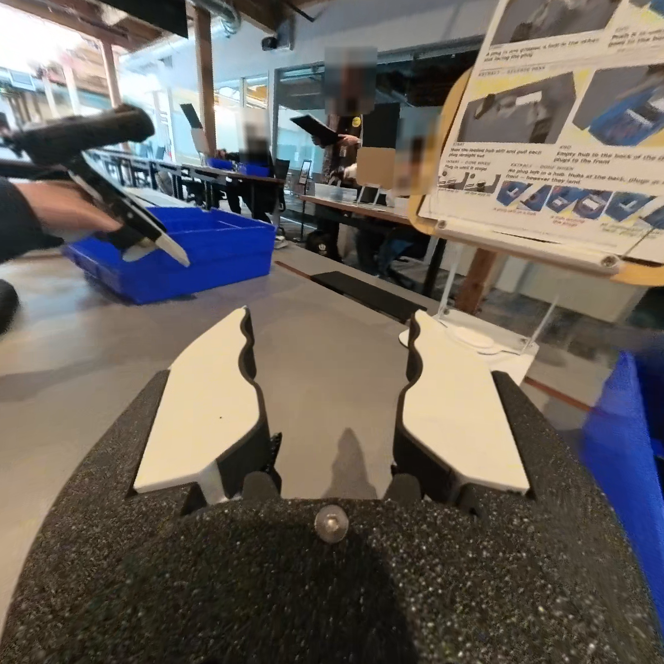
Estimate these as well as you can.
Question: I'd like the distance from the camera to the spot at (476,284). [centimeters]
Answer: 236.1 cm.

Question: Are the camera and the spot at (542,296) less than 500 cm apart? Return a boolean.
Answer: True

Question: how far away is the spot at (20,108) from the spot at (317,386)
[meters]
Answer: 7.487 m.

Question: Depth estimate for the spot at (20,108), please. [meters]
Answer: 4.494 m.

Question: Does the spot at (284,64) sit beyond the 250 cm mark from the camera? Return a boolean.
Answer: True

